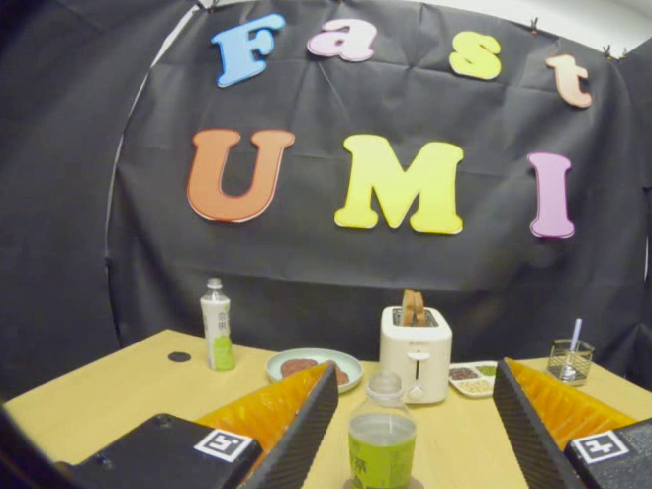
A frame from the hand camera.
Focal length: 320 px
Compute the depth of the divided dish near (474, 378) in camera coordinates. Report lengths in centimeters.
56.1
Looking at this photo, would you say the bottle near (381, 453) is nearer to the camera than the toaster near (416, 353)? Return a boolean.
true
distance camera the round dark coaster near (179, 357)
Report lengths in centimeters.
64.4
